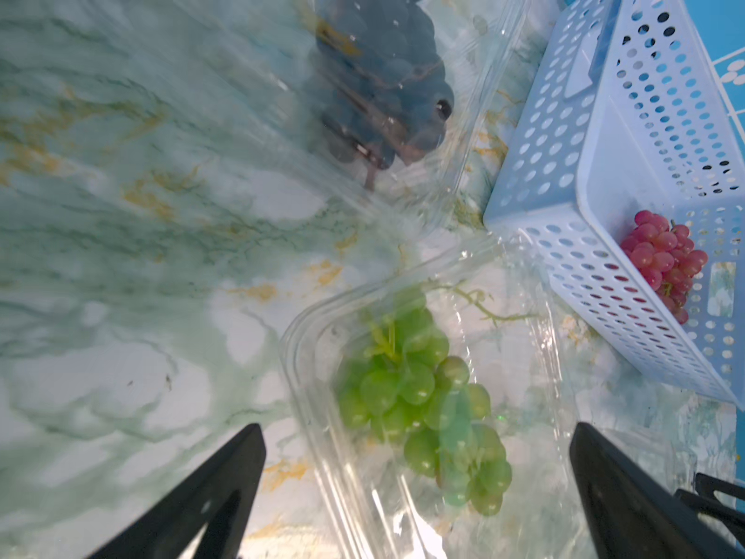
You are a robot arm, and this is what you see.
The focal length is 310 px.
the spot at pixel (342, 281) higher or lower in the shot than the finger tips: higher
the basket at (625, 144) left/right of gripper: right
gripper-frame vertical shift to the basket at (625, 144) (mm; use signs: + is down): -37
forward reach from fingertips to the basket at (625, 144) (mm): 326
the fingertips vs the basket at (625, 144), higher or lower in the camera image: lower
